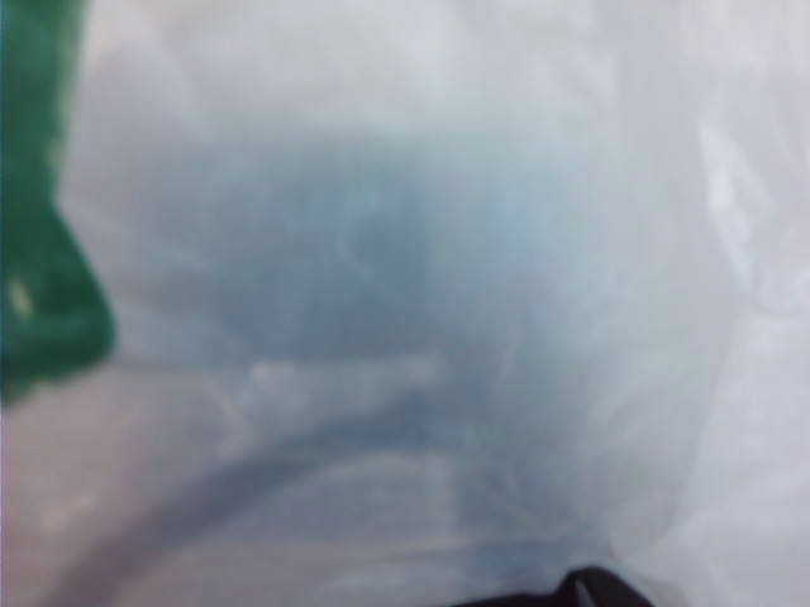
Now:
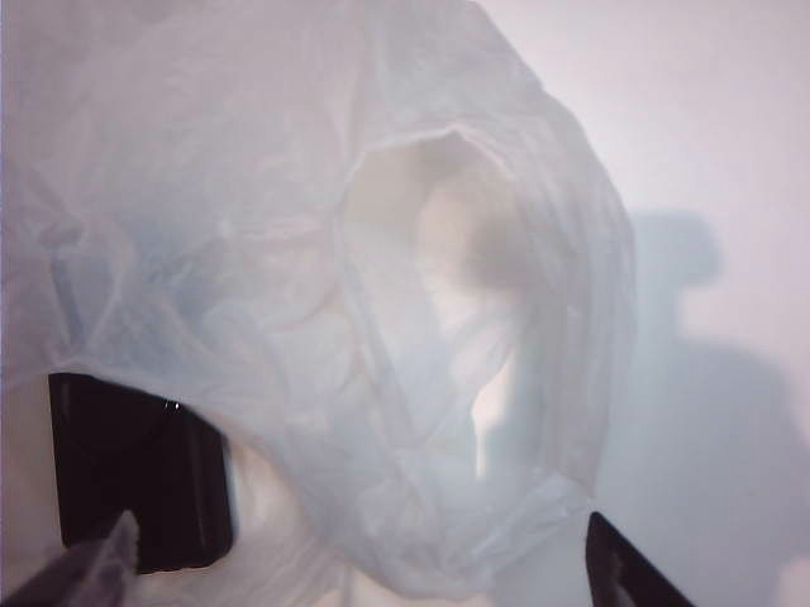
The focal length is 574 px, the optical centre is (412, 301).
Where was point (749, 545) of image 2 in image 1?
out of view
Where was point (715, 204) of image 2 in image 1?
out of view
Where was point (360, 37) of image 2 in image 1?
out of view
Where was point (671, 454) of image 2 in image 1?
out of view
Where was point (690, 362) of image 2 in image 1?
out of view
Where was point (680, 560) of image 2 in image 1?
out of view
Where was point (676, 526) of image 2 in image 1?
out of view
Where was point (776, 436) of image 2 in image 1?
out of view
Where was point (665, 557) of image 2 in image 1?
out of view
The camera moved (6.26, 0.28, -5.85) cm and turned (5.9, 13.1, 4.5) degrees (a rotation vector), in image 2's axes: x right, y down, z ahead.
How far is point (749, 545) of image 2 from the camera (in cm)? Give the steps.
In image 1: out of view, so can't triangulate
Depth by eye ≈ 18.5 cm
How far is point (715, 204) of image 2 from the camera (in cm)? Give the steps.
In image 1: out of view, so can't triangulate
Depth by eye ≈ 19.9 cm
